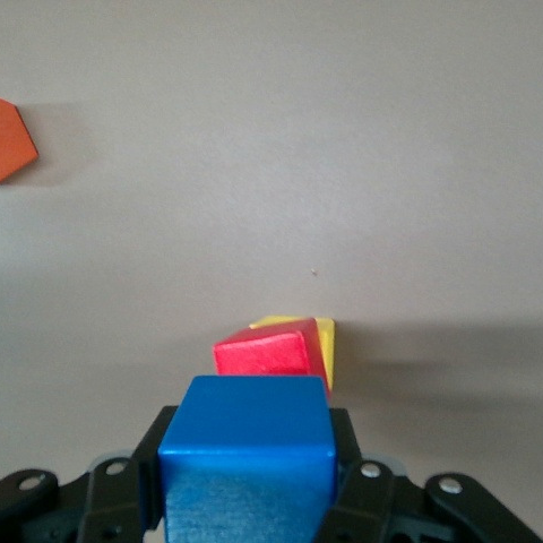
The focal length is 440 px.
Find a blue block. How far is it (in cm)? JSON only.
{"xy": [247, 451], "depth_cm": 11.9}
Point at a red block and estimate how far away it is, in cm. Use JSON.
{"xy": [279, 350], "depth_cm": 19.6}
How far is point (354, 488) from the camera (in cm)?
10.8
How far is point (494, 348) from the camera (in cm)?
29.2
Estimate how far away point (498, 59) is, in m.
0.283
